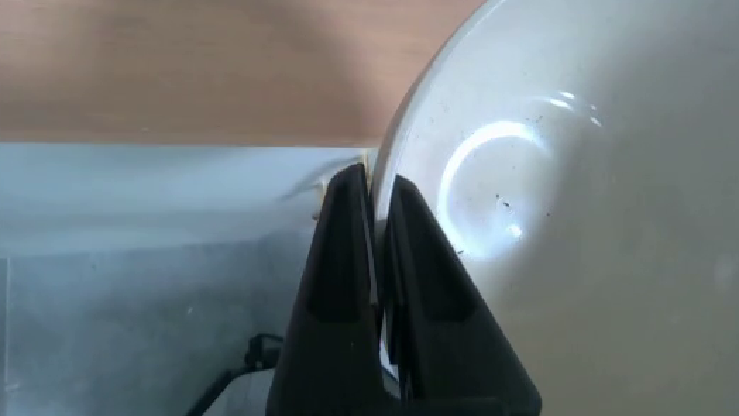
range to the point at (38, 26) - 0.17 m
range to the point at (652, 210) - 0.17 m
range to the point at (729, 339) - 0.15 m
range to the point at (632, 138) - 0.16 m
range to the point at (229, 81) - 0.20 m
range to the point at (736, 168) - 0.15 m
